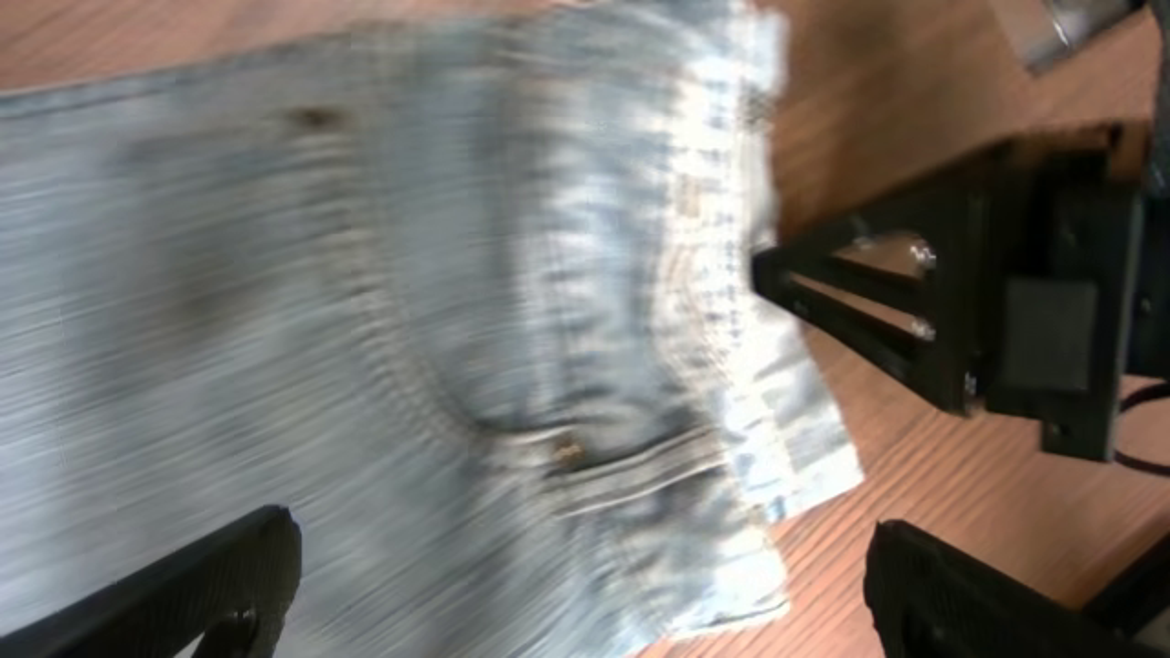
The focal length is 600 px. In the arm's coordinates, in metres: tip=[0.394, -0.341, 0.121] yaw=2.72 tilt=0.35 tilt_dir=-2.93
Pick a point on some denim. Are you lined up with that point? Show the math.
Denim: pixel (384, 311)
Where the gripper would land: (485, 341)
Error right in the picture: about -0.033 m
Error up in the picture: about 0.013 m
Picture right, in the arm's axes = (cos(yaw), sin(yaw)) = (cos(2.72), sin(2.72)) = (-0.912, 0.409)
Picture up, in the arm's axes = (-sin(yaw), cos(yaw)) = (-0.409, -0.912)
Move = error right * picture right + error up * picture up = -0.033 * (-0.912, 0.409) + 0.013 * (-0.409, -0.912) = (0.025, -0.025) m
New position = tip + move = (0.394, -0.341) + (0.025, -0.025) = (0.419, -0.366) m
Length of the move = sqrt(0.025^2 + (-0.025)^2) = 0.035 m
Lined up (within 0.02 m)? 0.035 >= 0.02, so no
